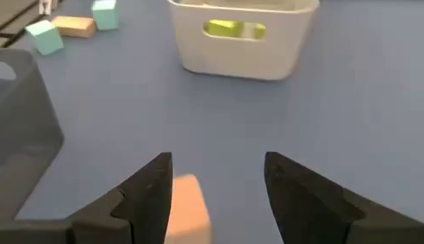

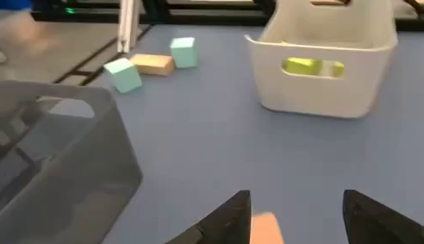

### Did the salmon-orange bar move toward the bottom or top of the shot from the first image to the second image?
Bottom.

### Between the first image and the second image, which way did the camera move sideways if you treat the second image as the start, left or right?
Right.

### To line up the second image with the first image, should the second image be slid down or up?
Up.

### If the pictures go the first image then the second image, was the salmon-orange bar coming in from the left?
Yes.

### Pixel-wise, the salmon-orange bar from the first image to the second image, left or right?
Right.

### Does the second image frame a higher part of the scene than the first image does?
Yes.

